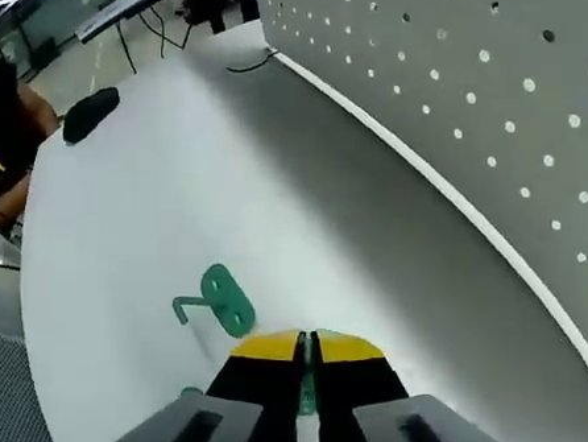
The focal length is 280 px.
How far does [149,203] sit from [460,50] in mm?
234

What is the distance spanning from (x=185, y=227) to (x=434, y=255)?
0.17m

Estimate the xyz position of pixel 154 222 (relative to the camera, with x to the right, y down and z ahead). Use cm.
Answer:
(-10.5, 0.3, 19.3)

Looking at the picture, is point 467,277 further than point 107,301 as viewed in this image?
No

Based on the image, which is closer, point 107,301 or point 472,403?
point 472,403

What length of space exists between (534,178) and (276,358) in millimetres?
140

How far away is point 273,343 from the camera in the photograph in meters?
0.09

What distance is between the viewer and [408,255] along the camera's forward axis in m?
0.16

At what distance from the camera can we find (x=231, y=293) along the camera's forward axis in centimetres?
15.0

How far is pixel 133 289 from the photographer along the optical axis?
0.17 m

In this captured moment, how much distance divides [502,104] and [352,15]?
116 mm

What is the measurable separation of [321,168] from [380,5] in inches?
4.72

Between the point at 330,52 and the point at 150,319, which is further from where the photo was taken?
the point at 330,52

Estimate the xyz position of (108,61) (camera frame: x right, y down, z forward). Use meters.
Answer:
(-2.385, -1.945, 2.517)

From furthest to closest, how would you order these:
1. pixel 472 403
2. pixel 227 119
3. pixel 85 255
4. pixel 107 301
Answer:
pixel 227 119 → pixel 85 255 → pixel 107 301 → pixel 472 403

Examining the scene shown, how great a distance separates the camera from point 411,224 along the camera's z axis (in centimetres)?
16.6

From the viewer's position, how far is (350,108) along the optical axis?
224mm

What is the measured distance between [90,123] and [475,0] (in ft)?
1.32

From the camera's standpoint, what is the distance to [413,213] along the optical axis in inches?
6.69

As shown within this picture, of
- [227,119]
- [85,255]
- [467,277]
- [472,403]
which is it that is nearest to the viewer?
[472,403]

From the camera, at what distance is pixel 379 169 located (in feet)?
0.63

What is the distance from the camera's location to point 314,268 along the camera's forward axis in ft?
0.53

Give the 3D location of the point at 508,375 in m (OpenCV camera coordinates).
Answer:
(0.122, 0.094, 0.107)
